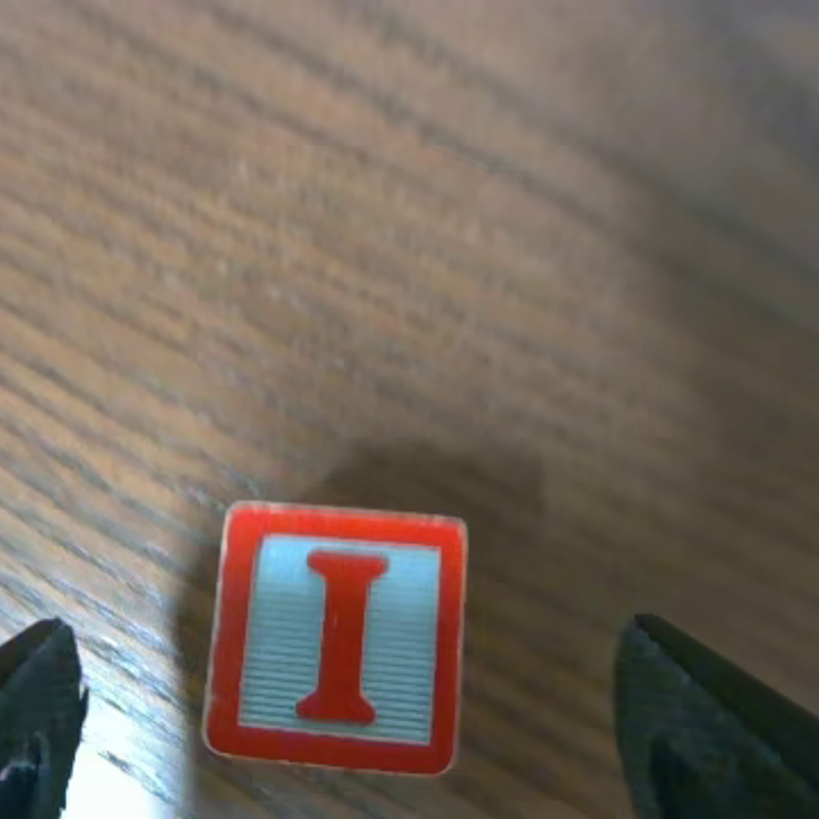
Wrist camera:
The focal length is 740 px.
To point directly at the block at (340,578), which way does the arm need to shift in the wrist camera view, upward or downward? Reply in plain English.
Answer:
The gripper should go up.
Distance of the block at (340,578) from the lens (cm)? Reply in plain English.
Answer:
Roughly 9.1 centimeters.
